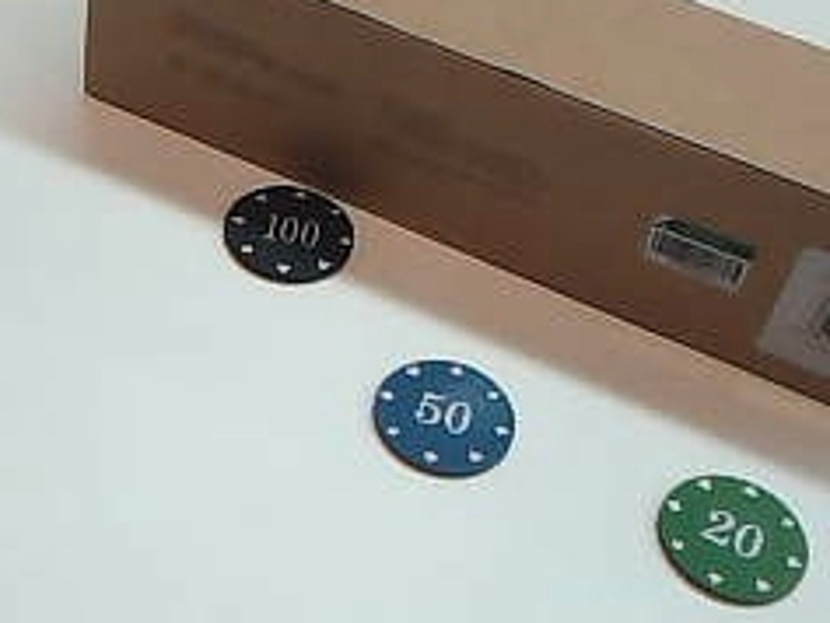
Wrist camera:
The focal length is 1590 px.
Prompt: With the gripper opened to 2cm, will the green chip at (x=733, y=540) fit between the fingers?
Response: no

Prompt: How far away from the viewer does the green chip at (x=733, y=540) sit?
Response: approx. 41.0cm

